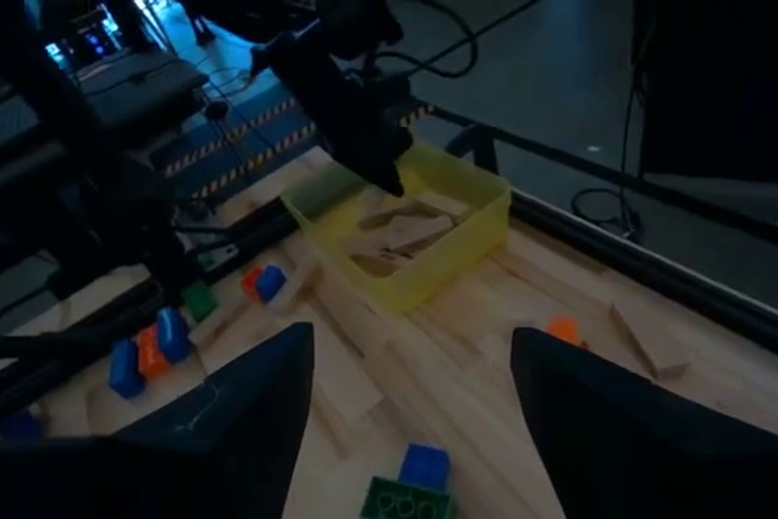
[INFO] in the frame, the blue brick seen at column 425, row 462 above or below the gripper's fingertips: below
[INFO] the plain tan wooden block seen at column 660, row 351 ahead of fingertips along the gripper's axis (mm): 233
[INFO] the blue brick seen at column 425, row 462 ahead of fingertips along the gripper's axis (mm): 189
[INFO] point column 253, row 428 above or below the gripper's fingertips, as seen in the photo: below
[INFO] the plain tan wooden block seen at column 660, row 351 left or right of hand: right
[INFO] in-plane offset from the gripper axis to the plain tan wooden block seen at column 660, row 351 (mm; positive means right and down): (+221, +145)
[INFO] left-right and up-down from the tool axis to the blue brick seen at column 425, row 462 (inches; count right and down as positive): (+1.1, +8.5)
